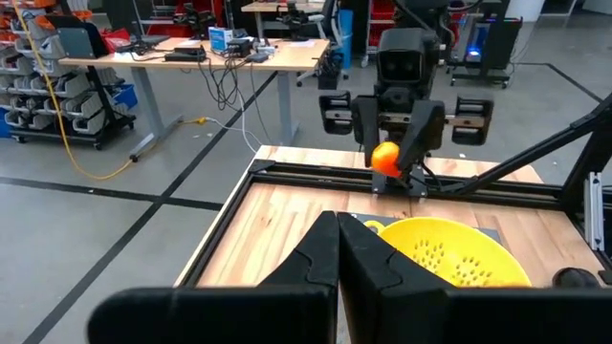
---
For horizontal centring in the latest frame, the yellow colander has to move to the left.
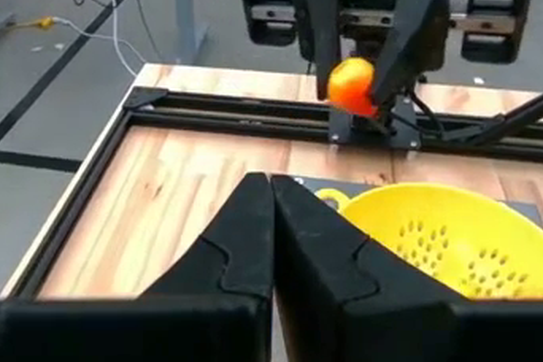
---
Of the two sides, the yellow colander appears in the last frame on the right.
